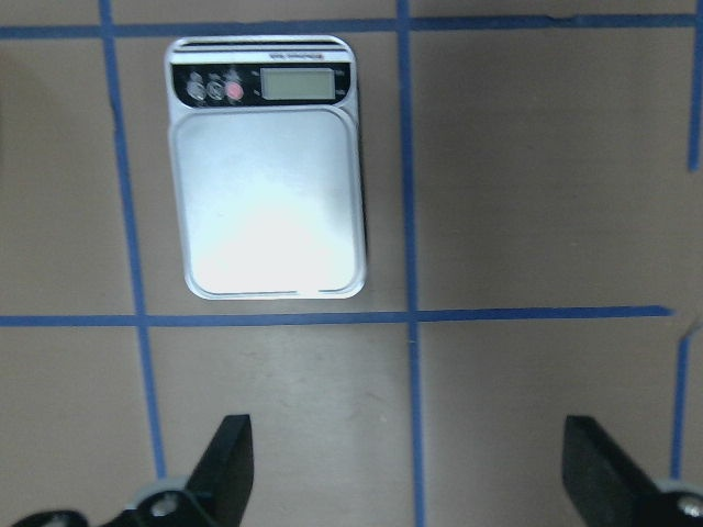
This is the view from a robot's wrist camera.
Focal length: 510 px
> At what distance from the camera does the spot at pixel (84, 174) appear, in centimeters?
43.1
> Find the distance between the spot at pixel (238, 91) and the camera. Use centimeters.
39.8
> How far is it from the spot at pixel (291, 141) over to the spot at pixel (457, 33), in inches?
6.3
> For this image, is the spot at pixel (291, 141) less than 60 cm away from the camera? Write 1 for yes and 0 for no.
1
